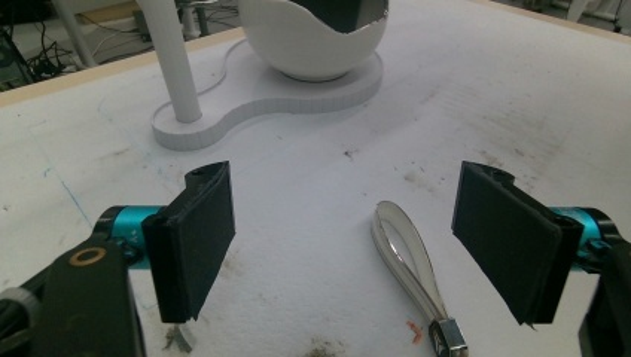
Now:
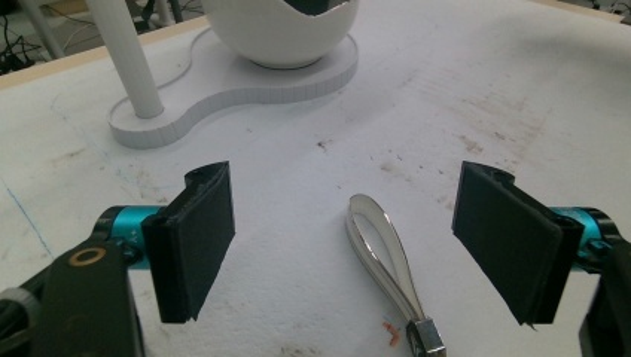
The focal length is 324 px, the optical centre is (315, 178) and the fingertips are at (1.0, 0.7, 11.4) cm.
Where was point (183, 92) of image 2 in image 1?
[219, 100]
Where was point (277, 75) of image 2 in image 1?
[306, 86]
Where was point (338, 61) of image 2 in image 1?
[364, 76]
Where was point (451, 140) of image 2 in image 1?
[472, 155]
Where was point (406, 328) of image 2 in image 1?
[429, 327]
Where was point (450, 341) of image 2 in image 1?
[471, 341]
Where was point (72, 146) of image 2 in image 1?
[117, 145]
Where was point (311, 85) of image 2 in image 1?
[339, 97]
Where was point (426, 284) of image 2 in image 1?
[449, 287]
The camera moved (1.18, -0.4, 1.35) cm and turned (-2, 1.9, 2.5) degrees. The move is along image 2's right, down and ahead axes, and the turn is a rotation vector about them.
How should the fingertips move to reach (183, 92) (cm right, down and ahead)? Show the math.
In image 1: (219, 100)
Lens distortion: small
Corrected for the turn = (219, 100) rotated by (2, -1.9, -2.5) degrees = (203, 92)
Parallax in x = 203 - 183 = 20 px
Pixels from centre = 203 - 315 = -112 px
Depth = (focal length · move right - pixels from centre · move ahead) / parallax = (324 · 1.18 - (-112) · 1.35) / 20 = (382.32 - (-151.2)) / 20 = 533.52 / 20 = 26.7 cm
Right of the camera = (x - centre x) · depth / focal length = (183 - 315) · 26.7 / 324 = -10.9 cm
Down from the camera = (y - centre y) · depth / focal length = (92 - 178) · 26.7 / 324 = -7.1 cm
Offset = (right, down, depth) - fingertips = (-10.9, -7.1, 26.7) - (1.0, 0.7, 11.4) = (-11.9, -7.8, 15.3) cm
Is that point where the fingertips would close? no
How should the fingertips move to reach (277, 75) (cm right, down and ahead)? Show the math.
In image 1: (306, 86)
Lens distortion: small
Corrected for the turn = (306, 86) rotated by (2, -1.9, -2.5) degrees = (291, 74)
Parallax in x = 291 - 277 = 14 px
Pixels from centre = 291 - 315 = -24 px
Depth = (focal length · move right - pixels from centre · move ahead) / parallax = (324 · 1.18 - (-24) · 1.35) / 14 = (382.32 - (-32.4)) / 14 = 414.72 / 14 = 29.6 cm
Right of the camera = (x - centre x) · depth / focal length = (277 - 315) · 29.6 / 324 = -3.5 cm
Down from the camera = (y - centre y) · depth / focal length = (75 - 178) · 29.6 / 324 = -9.4 cm
Offset = (right, down, depth) - fingertips = (-3.5, -9.4, 29.6) - (1.0, 0.7, 11.4) = (-4.5, -10.1, 18.2) cm
Is that point where the fingertips would close? no
